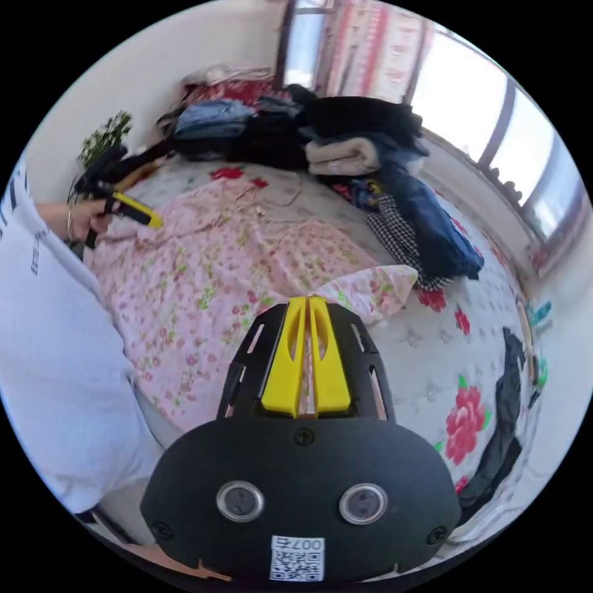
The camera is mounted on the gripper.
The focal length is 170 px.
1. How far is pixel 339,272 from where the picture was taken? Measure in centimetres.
37.2 cm
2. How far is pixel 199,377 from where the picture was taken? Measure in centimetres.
22.7 cm
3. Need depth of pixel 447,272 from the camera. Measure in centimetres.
27.3 cm
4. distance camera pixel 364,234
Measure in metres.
0.458 m
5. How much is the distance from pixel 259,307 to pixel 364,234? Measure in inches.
14.5 in
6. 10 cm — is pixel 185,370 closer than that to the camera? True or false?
false
